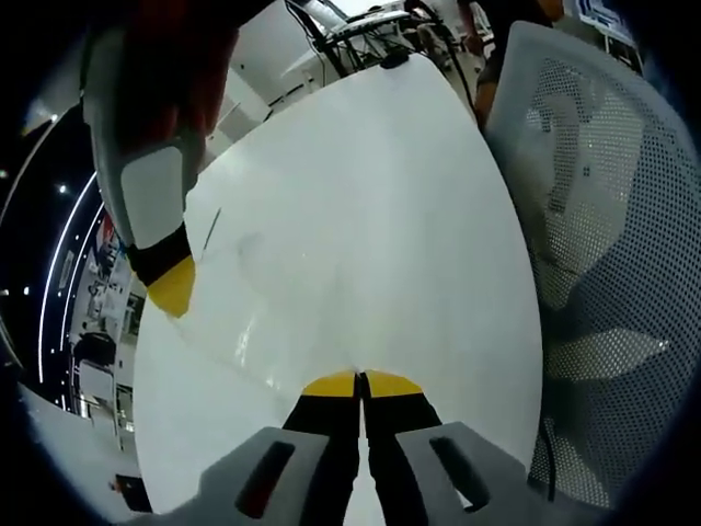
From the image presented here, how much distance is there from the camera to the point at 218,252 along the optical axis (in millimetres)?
424

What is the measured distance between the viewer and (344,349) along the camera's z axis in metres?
0.21

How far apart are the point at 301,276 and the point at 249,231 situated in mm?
187

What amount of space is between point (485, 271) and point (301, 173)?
0.34 meters

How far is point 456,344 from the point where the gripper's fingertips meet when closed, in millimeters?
92

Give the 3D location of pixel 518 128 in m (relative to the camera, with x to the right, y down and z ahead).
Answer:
(0.172, -0.147, 0.168)

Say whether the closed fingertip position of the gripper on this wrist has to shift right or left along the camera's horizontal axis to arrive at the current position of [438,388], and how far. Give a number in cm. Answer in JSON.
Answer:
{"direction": "right", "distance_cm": 6.7}

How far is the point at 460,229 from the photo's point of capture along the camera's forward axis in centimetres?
20.2

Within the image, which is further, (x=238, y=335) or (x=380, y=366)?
(x=238, y=335)

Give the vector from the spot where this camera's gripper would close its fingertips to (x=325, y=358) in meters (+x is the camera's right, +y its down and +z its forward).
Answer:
(-0.029, 0.040, 0.091)

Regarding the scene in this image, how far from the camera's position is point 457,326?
0.17 meters

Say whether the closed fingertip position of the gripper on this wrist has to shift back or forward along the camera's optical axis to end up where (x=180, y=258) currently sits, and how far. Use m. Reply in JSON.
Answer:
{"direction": "back", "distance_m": 0.055}

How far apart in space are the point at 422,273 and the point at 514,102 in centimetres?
21.4

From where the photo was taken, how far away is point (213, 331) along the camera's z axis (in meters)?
0.33

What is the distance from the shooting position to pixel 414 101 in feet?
1.08

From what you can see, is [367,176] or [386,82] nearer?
[367,176]

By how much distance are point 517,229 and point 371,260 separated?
0.15 metres

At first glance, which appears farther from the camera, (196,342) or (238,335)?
(196,342)

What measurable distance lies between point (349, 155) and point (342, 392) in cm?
34.0

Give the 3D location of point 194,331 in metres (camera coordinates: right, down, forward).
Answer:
(-0.322, 0.128, 0.363)

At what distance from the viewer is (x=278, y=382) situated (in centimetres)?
22.9

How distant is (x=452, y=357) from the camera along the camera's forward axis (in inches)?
6.39

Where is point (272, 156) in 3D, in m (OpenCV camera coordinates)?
(-0.209, -0.271, 0.496)

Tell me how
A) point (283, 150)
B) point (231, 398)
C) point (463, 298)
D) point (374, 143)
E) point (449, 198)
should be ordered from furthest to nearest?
1. point (283, 150)
2. point (374, 143)
3. point (231, 398)
4. point (449, 198)
5. point (463, 298)

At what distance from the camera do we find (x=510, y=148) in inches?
7.63

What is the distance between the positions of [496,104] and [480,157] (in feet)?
0.25

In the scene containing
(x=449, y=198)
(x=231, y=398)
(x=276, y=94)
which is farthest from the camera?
(x=276, y=94)
